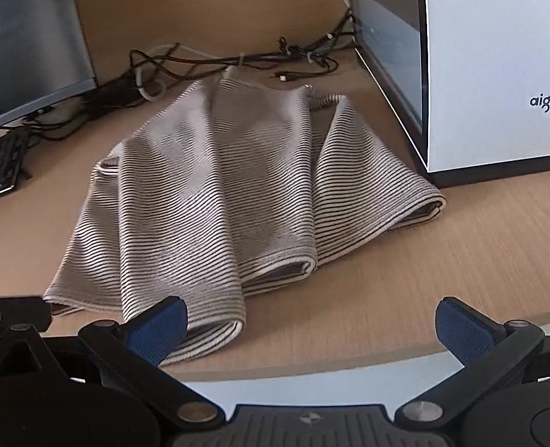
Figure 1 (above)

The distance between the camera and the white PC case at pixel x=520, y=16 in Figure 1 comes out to 189 mm.
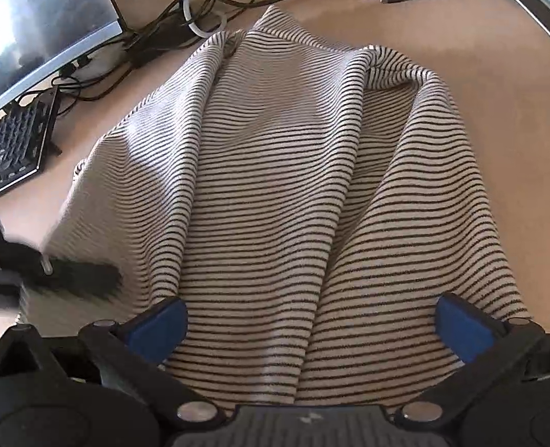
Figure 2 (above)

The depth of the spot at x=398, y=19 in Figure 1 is 277 mm.
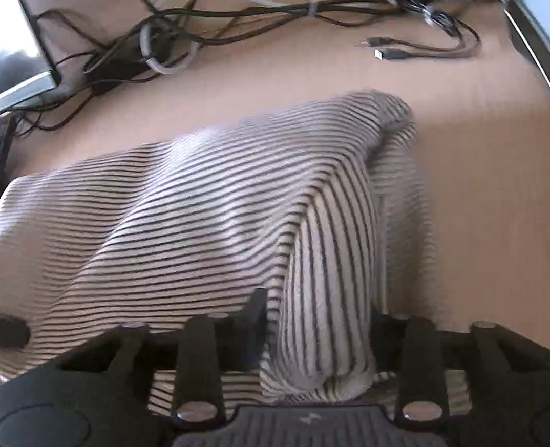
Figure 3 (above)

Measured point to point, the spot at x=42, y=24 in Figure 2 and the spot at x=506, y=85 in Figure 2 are 441 mm apart.
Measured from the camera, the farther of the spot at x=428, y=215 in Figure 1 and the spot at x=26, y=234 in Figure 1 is the spot at x=26, y=234 in Figure 1.
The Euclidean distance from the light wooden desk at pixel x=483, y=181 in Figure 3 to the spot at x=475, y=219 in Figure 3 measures 27 mm.
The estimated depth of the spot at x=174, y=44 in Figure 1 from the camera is 570 mm.
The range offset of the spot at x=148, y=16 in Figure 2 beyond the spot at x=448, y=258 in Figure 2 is 347 mm.
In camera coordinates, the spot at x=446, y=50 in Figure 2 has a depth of 256 mm.
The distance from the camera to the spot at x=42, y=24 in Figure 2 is 313 mm.
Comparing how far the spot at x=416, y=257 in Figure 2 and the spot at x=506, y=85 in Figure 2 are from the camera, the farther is the spot at x=506, y=85 in Figure 2.
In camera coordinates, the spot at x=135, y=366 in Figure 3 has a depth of 73 mm.
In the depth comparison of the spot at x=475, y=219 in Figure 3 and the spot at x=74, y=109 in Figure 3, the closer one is the spot at x=475, y=219 in Figure 3.
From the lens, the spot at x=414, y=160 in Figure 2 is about 160 mm away.
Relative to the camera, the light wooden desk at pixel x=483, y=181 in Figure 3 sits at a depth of 185 mm.
